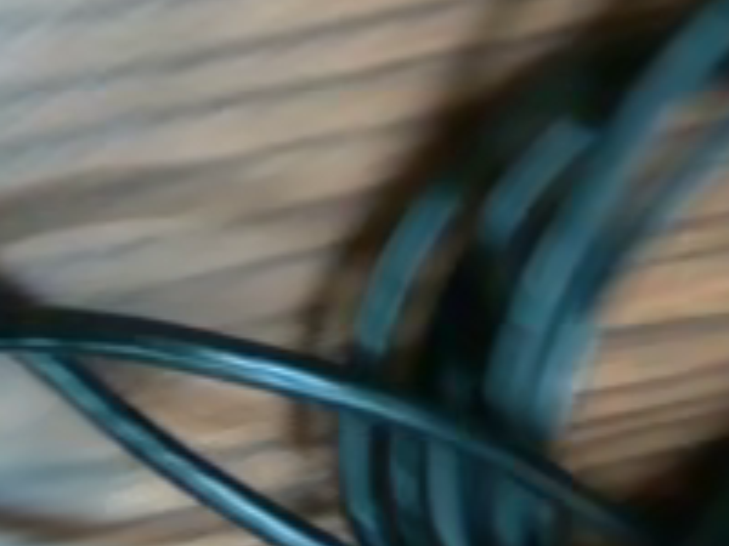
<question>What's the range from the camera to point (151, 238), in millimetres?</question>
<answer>Around 136 mm.</answer>
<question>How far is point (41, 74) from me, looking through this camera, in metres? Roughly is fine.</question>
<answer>It's about 0.12 m away.</answer>
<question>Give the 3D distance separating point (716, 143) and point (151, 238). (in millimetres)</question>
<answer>Roughly 83 mm.</answer>
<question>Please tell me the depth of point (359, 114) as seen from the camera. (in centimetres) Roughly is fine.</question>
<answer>Somewhere near 15 cm.</answer>
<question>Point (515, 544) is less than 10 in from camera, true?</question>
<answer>yes</answer>
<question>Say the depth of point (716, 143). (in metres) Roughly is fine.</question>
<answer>It's roughly 0.18 m from the lens.</answer>
